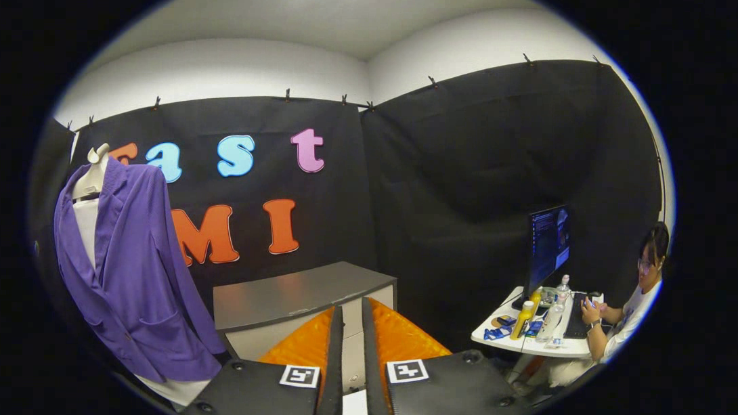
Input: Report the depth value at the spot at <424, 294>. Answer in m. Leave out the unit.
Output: 1.25
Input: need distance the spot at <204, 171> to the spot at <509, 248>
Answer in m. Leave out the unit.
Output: 1.55
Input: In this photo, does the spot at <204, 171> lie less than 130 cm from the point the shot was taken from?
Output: Yes.
